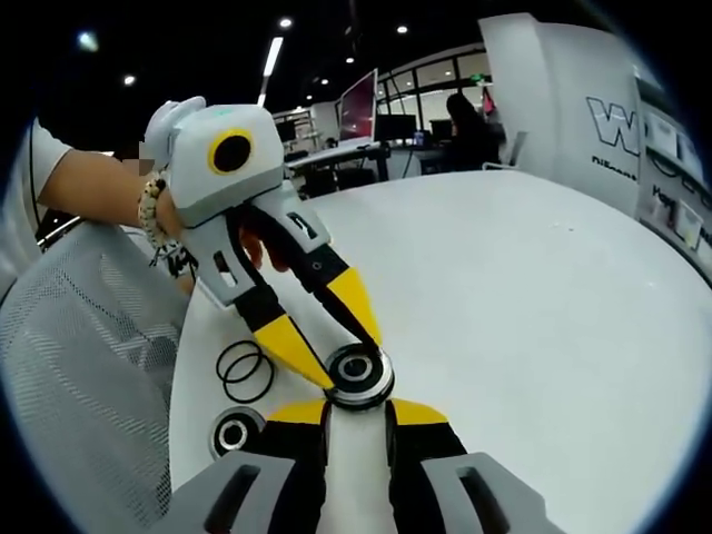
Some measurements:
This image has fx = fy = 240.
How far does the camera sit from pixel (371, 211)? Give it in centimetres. 39.3 centimetres or so.
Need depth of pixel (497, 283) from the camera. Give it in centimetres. Approximately 19.5 centimetres.
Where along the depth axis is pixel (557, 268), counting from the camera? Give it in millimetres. Close to 194 millimetres.
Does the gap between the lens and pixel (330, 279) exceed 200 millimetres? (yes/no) no
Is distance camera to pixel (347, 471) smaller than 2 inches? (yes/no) no
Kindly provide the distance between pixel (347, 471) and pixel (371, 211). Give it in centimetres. Around 37.2 centimetres, point to point.
